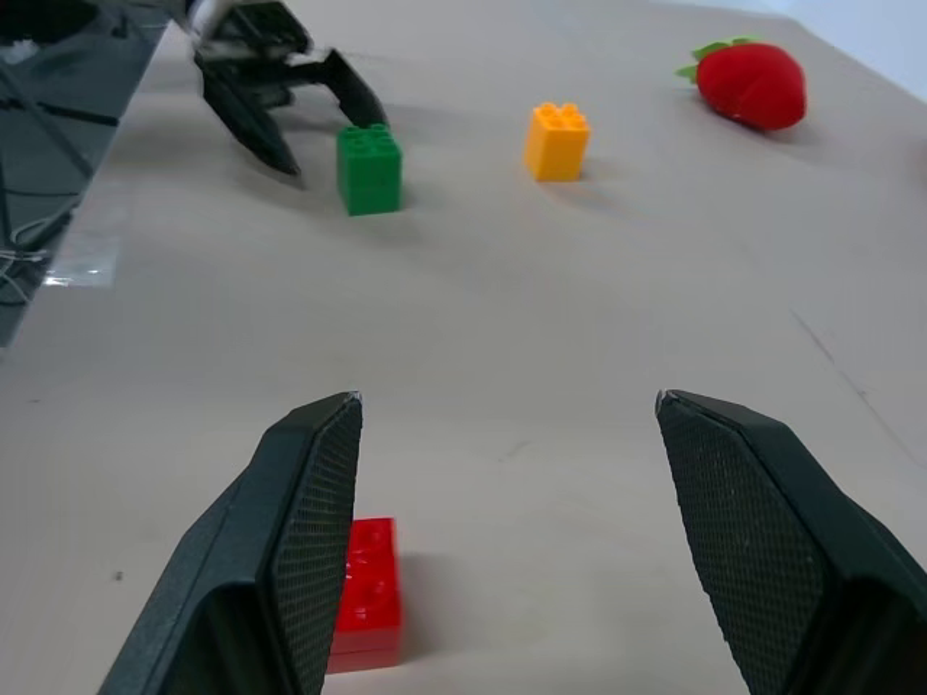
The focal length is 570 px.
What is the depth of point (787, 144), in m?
0.485
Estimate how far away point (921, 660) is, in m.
0.055
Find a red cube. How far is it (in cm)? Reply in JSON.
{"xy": [368, 626], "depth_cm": 15.2}
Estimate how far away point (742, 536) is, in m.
0.073
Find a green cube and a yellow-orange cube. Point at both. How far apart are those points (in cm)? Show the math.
Green cube: at (368, 151), depth ~ 31.5 cm
Yellow-orange cube: at (558, 133), depth ~ 36.9 cm
Offset across the image ~ 11.9 cm
Depth offset = 36.9 - 31.5 = 5.4 cm
Distance = sqrt(offset across the image**2 + depth offset**2) = sqrt(11.9**2 + 5.4**2) = 13.1 cm
